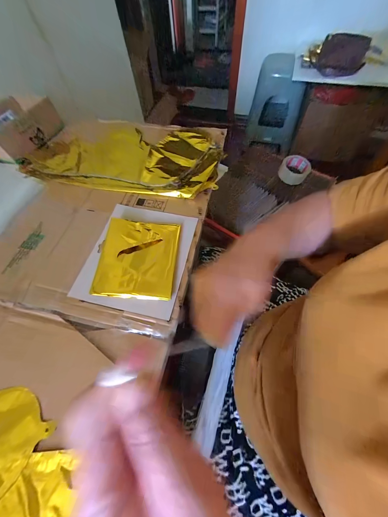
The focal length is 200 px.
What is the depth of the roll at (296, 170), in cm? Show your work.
Edge pixels: (278, 170), (311, 170)
Real size ≈ 11.6 cm
Apparent size = 311 − 278 = 33 px
Distance = focal length × real size ÷ apparent size = 200 × 11.6 ÷ 33 = 70.3 cm
